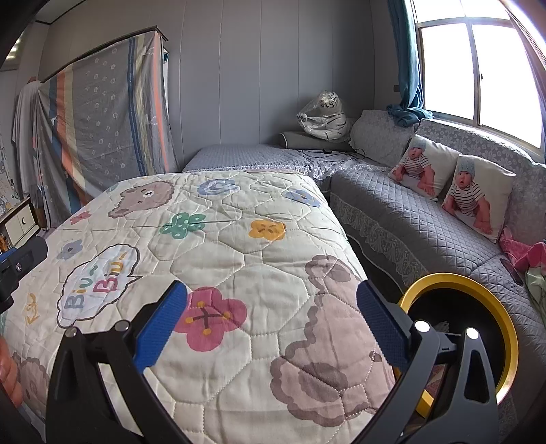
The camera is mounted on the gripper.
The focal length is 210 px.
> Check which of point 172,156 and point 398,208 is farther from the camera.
Point 172,156
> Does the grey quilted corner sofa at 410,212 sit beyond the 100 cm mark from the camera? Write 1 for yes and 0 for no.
0
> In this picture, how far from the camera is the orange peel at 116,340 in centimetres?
I can't tell, because I don't see any orange peel.
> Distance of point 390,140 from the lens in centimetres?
Approx. 142.0 cm
